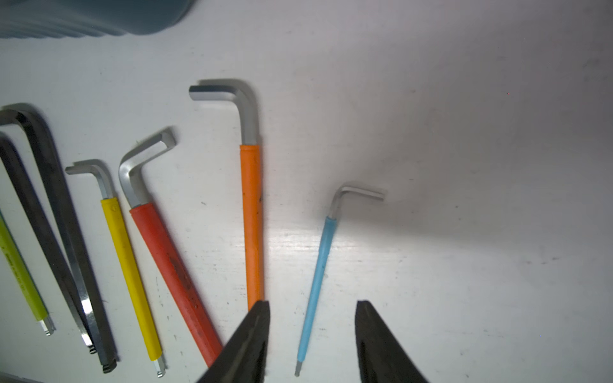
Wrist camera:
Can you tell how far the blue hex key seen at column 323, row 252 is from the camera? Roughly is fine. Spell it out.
fourteen centimetres
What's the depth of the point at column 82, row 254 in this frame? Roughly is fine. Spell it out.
nineteen centimetres
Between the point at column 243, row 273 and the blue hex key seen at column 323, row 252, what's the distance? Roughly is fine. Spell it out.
seven centimetres
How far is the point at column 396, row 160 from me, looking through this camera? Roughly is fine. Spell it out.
twelve centimetres
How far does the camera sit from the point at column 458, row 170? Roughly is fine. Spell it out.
twelve centimetres
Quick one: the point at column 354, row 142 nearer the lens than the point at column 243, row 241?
yes
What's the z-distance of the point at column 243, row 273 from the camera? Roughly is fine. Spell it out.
sixteen centimetres
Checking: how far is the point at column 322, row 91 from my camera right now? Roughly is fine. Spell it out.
twelve centimetres
